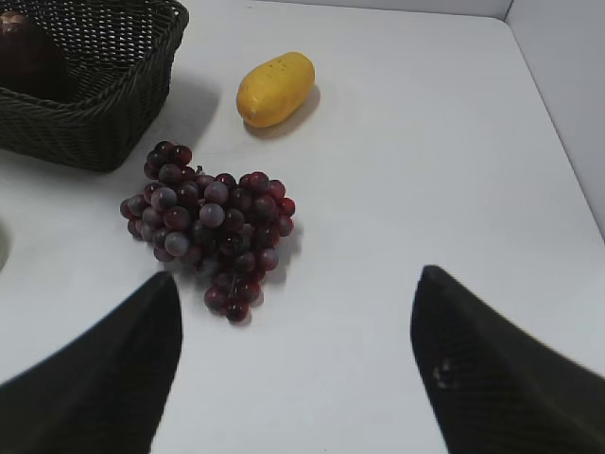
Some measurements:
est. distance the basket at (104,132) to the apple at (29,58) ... 0.117m
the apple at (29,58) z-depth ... 0.440m
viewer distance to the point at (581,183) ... 0.467m
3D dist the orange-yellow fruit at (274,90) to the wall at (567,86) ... 0.320m
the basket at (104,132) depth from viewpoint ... 0.409m
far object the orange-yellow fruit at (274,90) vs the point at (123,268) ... The orange-yellow fruit at (274,90)
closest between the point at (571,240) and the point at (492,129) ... The point at (571,240)
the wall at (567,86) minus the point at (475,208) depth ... 0.067m
